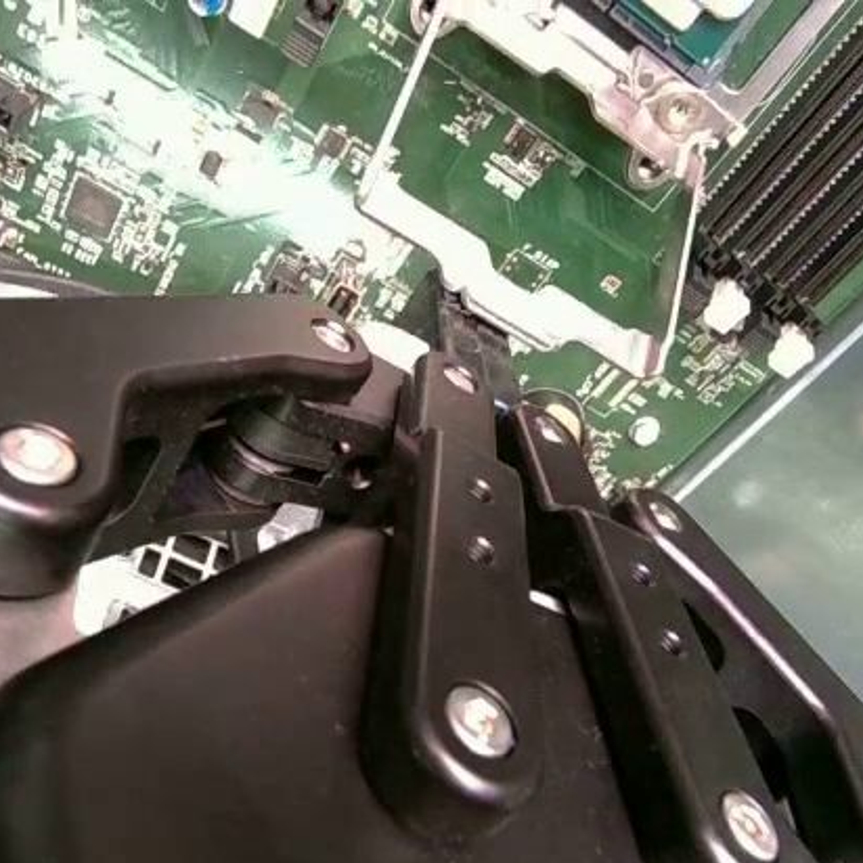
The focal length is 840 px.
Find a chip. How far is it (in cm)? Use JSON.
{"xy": [93, 210], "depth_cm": 18.9}
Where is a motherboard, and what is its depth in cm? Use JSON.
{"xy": [568, 158], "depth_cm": 17.8}
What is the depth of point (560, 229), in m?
0.188
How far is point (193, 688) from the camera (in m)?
0.066
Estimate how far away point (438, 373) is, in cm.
13.1
